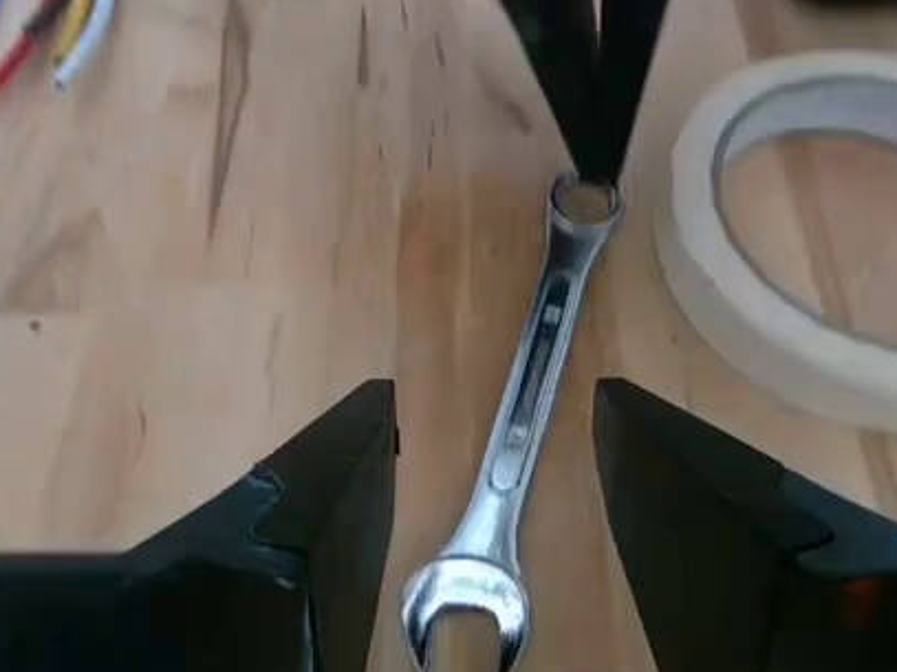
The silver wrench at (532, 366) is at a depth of sixteen centimetres.
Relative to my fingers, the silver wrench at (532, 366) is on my right.
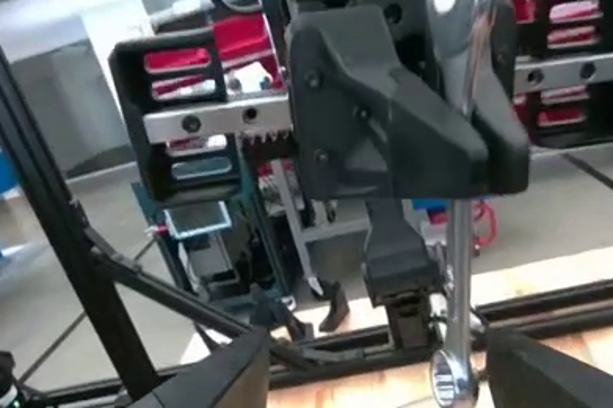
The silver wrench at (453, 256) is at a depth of thirteen centimetres.
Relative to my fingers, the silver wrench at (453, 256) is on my right.
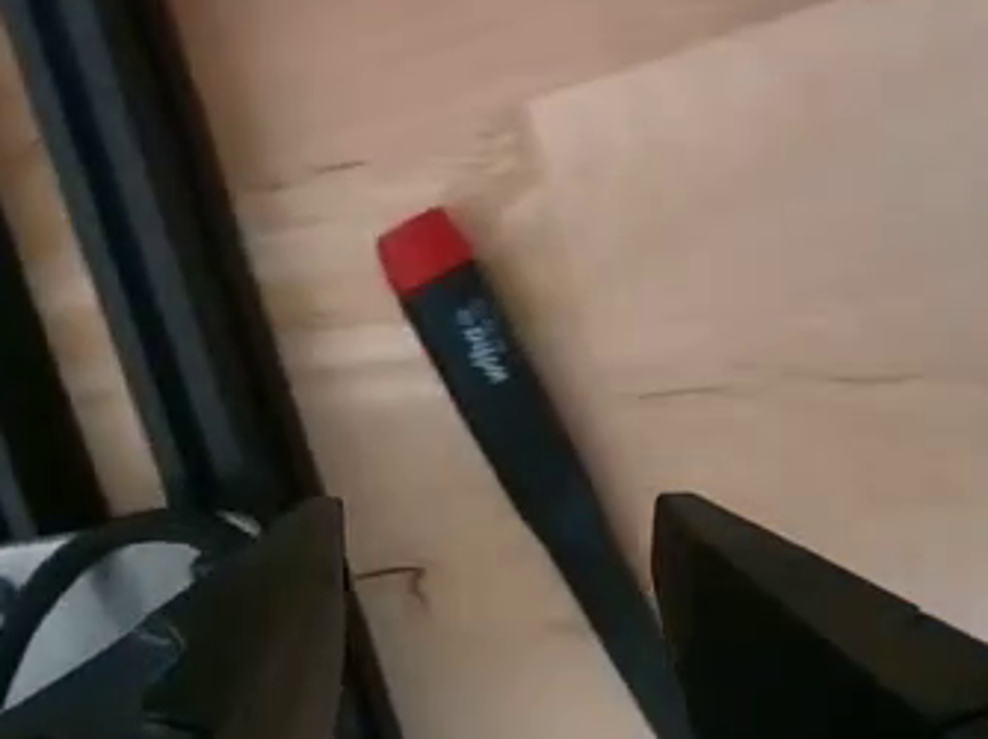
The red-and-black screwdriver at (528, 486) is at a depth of fifteen centimetres.
